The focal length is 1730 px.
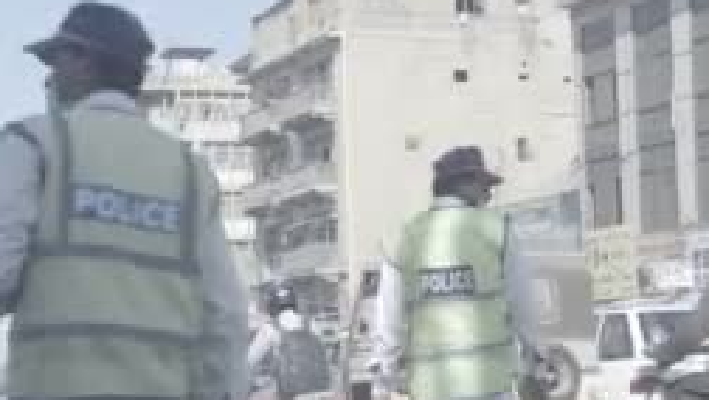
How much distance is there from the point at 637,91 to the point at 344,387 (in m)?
32.1

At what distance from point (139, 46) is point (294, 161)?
65569mm

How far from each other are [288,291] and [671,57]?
93.9 ft

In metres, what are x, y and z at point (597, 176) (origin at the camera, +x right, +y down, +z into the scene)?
(6.51, -0.64, 46.08)

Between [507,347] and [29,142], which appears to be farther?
[507,347]

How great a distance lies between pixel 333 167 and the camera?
65881 mm

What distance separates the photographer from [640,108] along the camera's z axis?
43736mm

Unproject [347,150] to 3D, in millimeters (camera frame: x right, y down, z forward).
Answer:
(-253, -1843, 65115)

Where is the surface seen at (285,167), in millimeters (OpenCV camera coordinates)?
(-2793, -1314, 70878)

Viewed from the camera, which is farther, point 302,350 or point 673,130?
point 673,130

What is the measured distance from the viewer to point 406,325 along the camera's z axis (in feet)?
23.6

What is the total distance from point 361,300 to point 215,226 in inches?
378

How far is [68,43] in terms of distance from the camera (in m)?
4.35

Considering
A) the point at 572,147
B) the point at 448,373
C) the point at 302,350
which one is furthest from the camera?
the point at 572,147

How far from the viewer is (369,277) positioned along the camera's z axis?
15.9m

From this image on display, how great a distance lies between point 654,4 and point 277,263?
2993 cm

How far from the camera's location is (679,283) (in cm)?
3847

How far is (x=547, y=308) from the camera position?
51.9 ft

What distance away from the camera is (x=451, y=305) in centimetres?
705

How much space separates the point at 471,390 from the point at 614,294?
88.1 ft

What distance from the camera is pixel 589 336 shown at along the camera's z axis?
16049 mm

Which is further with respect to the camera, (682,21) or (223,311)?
(682,21)

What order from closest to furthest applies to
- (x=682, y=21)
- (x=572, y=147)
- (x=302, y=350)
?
1. (x=302, y=350)
2. (x=682, y=21)
3. (x=572, y=147)
